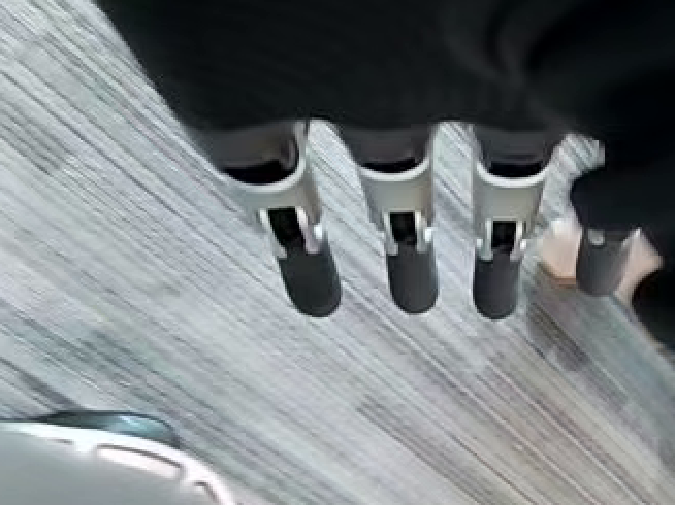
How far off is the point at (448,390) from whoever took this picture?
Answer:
60.5 cm
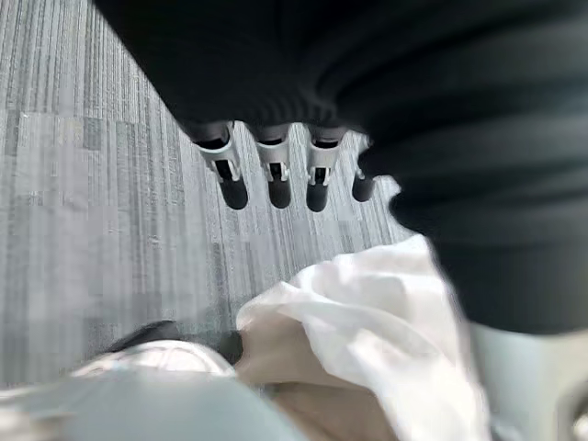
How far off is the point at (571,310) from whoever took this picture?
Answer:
6.5 cm
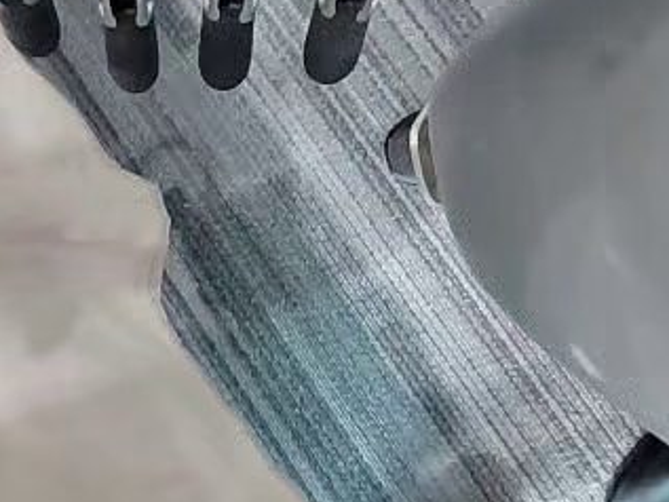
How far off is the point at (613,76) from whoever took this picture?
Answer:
13.5 cm
